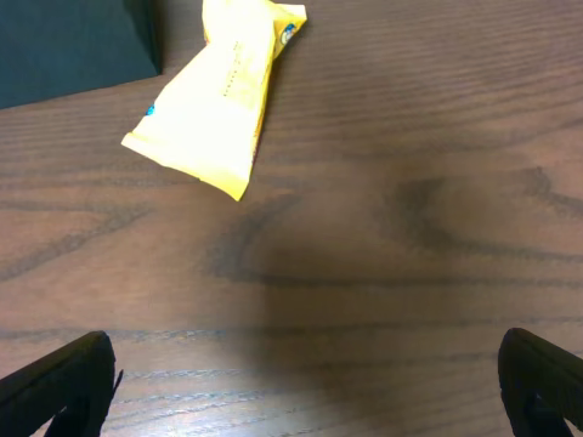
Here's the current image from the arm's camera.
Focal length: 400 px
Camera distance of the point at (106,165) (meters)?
0.220 m
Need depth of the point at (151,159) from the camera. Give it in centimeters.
22.1 cm
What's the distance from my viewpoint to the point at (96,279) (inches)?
7.9 in
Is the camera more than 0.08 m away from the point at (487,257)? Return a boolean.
True
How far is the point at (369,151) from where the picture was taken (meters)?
0.220 m
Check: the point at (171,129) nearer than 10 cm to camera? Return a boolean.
False
